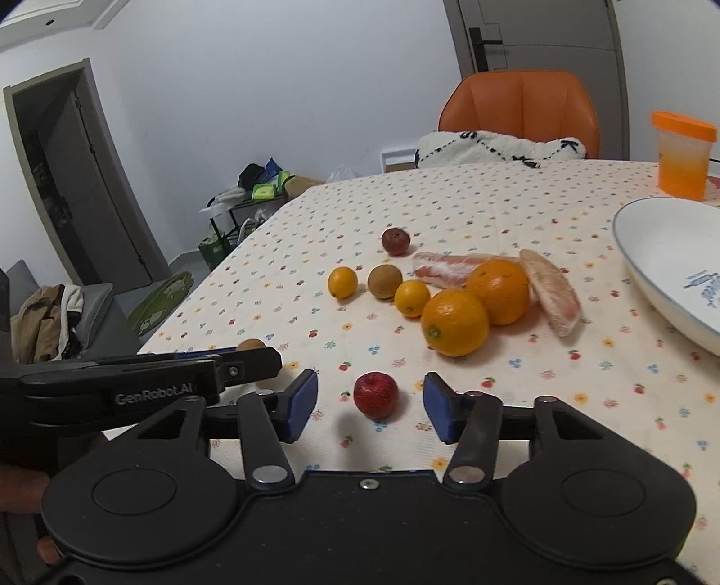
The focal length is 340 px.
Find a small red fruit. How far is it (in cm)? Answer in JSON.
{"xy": [375, 395], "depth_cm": 16.3}
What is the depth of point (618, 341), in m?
0.16
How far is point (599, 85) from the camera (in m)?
1.11
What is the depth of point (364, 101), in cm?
151.8
